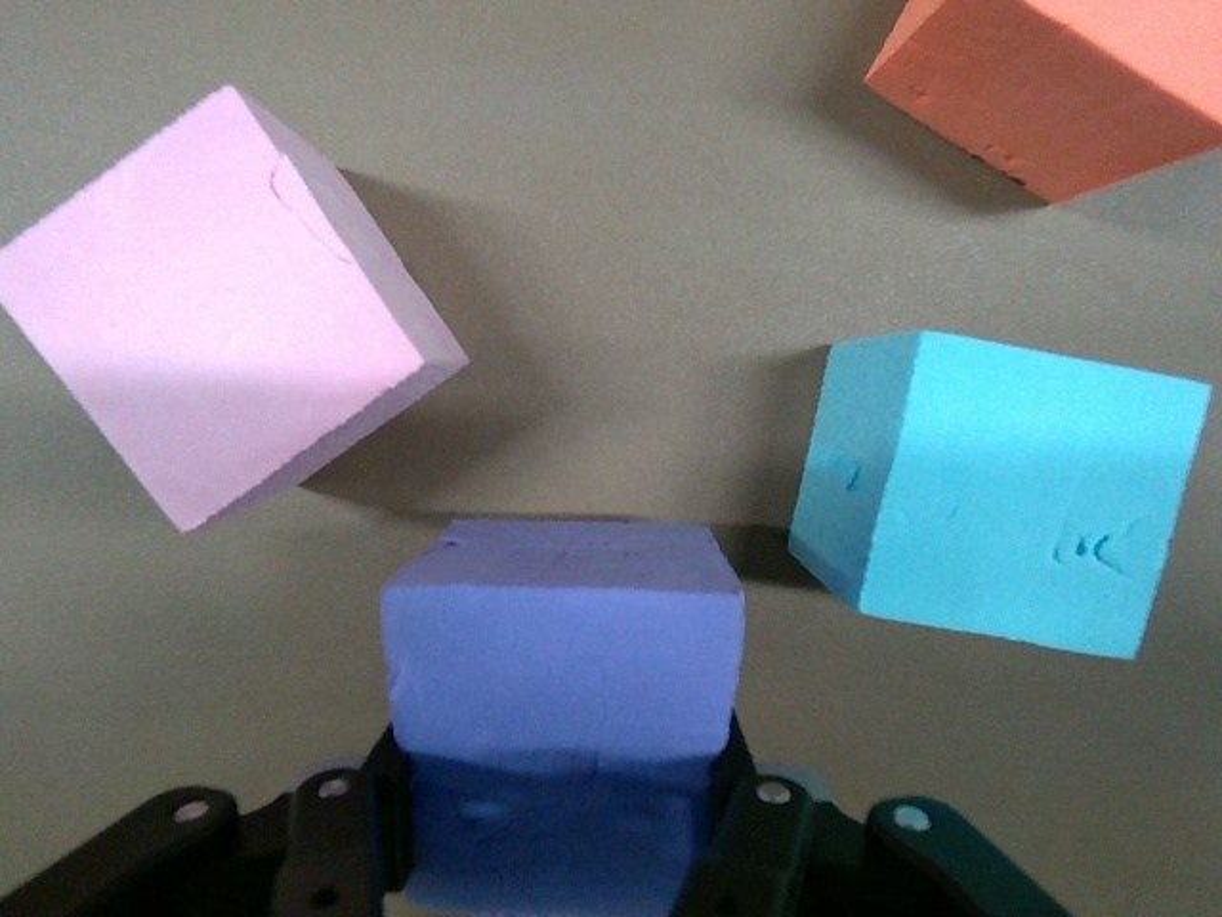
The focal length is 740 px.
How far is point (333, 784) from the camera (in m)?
0.114
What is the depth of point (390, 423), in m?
0.201
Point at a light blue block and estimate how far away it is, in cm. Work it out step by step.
Position in the image: (995, 486)
Edge pixels: (968, 632), (1022, 348)
Apparent size = √((1022 − 968)² + (632 − 348)²) = 289 px
Physical size ≈ 5.8 cm
Depth = focal length × physical size / apparent size = 740 × 5.8 / 289 = 14.9 cm
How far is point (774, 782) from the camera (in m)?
0.117
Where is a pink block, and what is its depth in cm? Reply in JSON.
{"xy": [218, 300], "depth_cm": 13.9}
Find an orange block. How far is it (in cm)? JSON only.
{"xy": [1079, 96], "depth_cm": 15.1}
